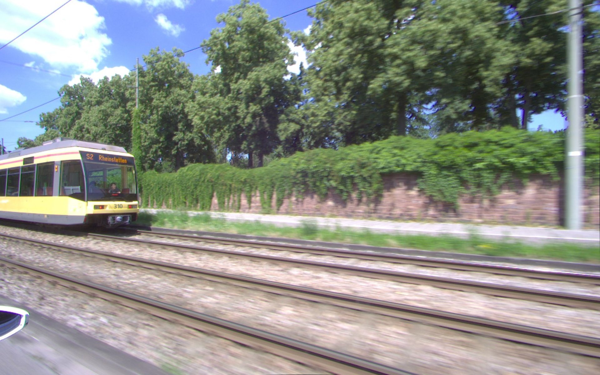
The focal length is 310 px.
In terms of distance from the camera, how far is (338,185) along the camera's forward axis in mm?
14342

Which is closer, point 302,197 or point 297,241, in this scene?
point 297,241

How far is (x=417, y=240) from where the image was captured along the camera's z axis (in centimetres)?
777

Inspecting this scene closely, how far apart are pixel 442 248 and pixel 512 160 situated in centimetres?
566

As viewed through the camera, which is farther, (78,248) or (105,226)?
(105,226)

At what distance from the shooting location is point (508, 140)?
426 inches

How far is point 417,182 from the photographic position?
40.7ft

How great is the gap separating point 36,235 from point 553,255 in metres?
15.4

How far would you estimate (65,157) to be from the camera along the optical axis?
440 inches

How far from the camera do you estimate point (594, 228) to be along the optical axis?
974cm

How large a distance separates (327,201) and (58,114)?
49.3 meters

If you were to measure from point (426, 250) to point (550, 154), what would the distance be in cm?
651

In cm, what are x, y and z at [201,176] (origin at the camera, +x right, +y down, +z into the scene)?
(-676, -109, 2096)

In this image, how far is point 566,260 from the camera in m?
6.07

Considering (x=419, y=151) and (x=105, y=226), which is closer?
(x=419, y=151)

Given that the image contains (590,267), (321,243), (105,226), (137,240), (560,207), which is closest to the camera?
(590,267)

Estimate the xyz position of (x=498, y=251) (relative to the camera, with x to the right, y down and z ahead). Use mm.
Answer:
(4301, 1208, 6663)

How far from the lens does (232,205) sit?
19.4m

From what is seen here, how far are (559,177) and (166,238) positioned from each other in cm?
1356

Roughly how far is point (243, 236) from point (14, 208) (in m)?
11.3

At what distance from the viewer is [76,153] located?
35.6ft

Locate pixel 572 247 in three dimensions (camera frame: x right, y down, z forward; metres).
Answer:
(5.75, 1.10, 6.47)

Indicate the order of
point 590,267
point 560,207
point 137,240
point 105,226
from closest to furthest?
point 590,267
point 137,240
point 560,207
point 105,226
